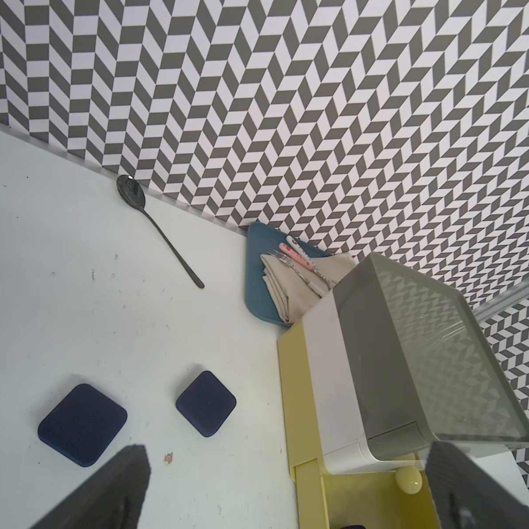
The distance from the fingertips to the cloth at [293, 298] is 43 centimetres.
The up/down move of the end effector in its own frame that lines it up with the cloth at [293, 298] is 17 centimetres down.
